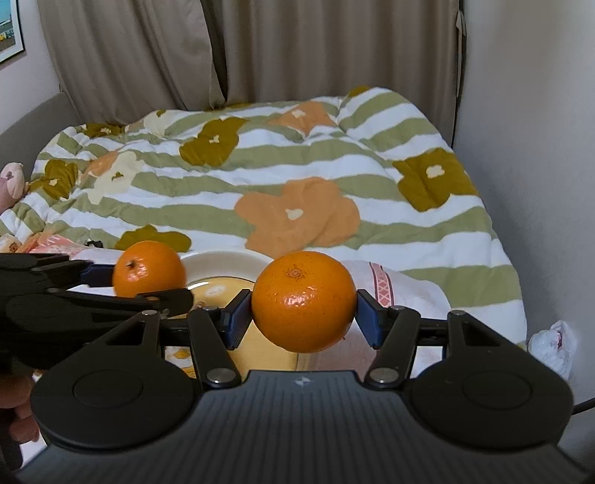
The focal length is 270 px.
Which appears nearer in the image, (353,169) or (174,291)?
(174,291)

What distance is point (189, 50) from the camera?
2.899ft

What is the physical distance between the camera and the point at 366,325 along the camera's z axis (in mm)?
111

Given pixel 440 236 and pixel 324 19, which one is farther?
pixel 324 19

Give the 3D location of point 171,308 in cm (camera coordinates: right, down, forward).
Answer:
(-8.3, 5.1, 15.9)

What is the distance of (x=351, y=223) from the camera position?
56.7 cm

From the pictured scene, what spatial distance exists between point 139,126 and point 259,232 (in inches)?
43.56

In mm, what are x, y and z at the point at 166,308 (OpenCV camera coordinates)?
(-84, 50, 155)

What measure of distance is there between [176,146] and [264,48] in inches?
22.08

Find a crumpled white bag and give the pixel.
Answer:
(554, 343)

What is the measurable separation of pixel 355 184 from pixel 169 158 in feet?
2.104

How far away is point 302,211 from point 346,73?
2.635 ft

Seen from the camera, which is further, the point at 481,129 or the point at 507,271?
the point at 481,129

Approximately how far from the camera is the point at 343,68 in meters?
1.048

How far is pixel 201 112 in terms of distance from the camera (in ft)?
3.365

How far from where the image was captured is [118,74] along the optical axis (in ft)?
3.559

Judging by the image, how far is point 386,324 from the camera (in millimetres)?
96

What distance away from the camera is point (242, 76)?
1.062 m
